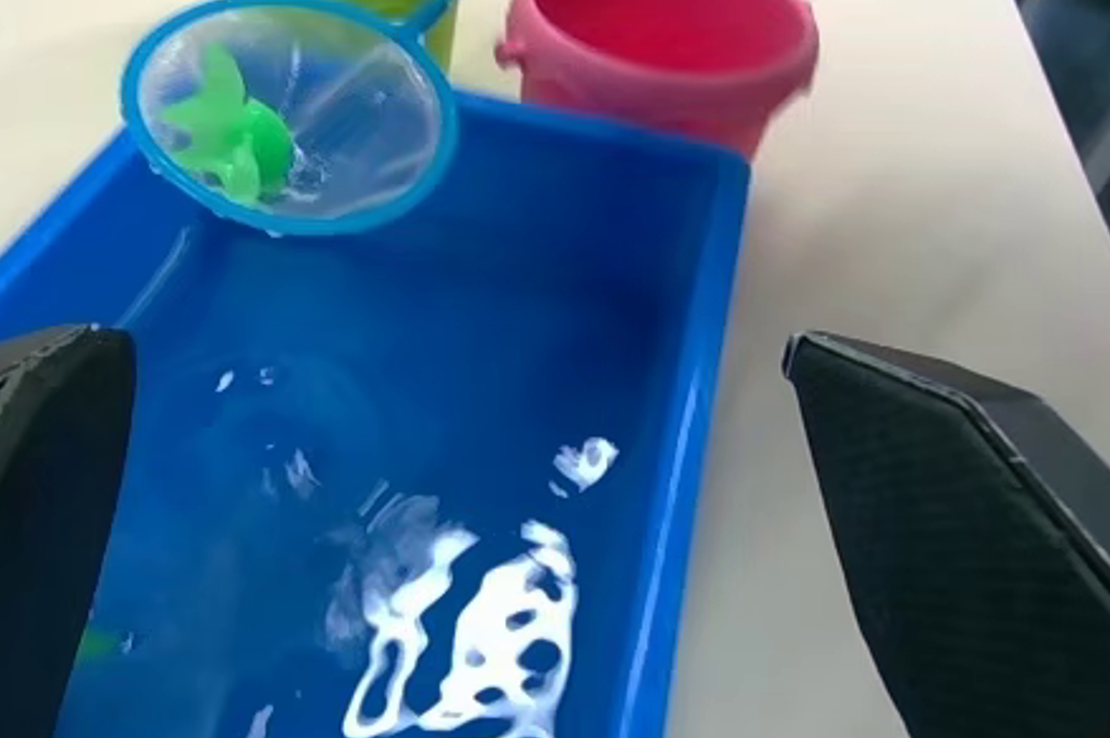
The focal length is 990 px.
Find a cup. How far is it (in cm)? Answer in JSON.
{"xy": [600, 1], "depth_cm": 40.1}
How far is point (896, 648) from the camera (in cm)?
8.2
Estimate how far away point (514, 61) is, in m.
0.358
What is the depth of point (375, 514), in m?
0.283
